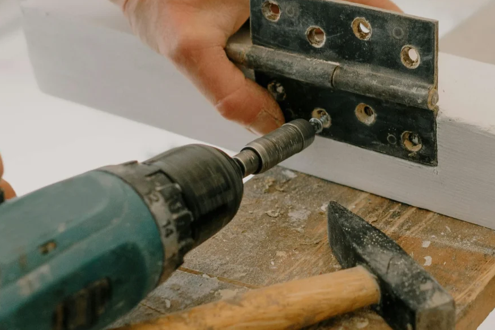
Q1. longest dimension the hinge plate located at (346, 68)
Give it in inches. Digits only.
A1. 4.3

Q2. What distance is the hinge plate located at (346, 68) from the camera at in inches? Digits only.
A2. 20.3

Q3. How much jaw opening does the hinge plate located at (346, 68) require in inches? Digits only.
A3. 2.8

